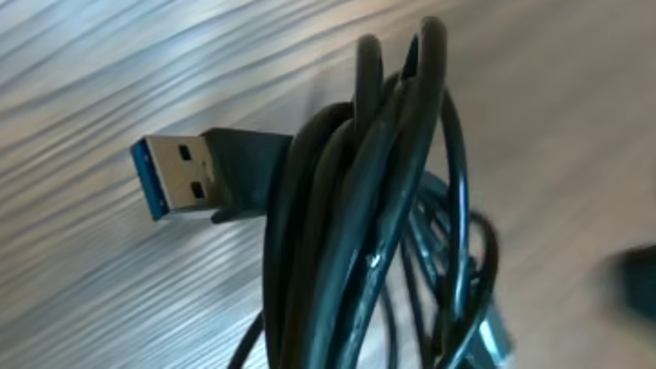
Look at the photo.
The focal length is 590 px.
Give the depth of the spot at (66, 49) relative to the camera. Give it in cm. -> about 22.1 centimeters
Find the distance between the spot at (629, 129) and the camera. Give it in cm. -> about 33.0 centimeters
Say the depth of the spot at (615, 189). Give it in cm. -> about 33.4 centimeters
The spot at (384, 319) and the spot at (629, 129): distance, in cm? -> about 17.3 centimeters
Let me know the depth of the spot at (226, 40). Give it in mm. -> about 243 millimeters
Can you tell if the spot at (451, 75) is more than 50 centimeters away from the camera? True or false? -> false
